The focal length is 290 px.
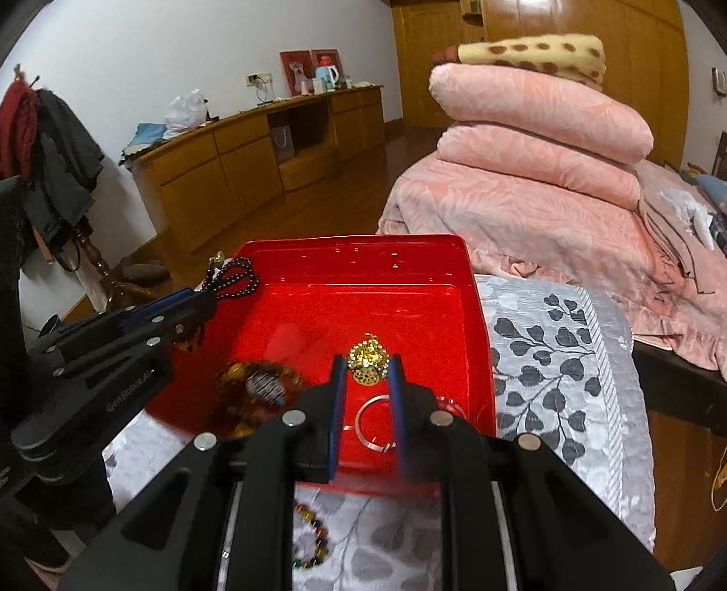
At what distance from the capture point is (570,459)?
0.508ft

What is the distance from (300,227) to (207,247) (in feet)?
1.78

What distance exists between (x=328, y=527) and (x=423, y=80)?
4.02 meters

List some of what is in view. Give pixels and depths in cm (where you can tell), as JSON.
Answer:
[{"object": "gold filigree pendant", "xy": [364, 351], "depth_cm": 13.0}, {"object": "multi-coloured bead bracelet", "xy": [319, 531]}, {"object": "tray", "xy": [366, 263], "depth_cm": 31.4}, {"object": "clear ring bangle", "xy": [374, 424]}, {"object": "cloth", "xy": [554, 351], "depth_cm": 23.1}]

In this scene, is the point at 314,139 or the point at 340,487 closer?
the point at 340,487

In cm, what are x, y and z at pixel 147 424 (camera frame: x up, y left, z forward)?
(-13.3, 22.5, 21.6)

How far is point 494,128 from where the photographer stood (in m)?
0.62

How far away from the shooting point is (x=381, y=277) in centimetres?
32.3

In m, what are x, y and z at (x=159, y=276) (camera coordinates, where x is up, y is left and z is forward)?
(0.103, 1.128, 1.316)

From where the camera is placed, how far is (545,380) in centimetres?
21.2

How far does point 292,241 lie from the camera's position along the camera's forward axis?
1.002ft

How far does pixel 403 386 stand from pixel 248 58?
2.42 m

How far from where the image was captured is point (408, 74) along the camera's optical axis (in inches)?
114.27

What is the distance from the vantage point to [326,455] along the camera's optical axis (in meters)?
0.07

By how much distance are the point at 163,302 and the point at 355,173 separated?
2.05m

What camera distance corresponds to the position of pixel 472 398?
208 mm

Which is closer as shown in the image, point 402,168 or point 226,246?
point 226,246

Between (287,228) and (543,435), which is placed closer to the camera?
(543,435)
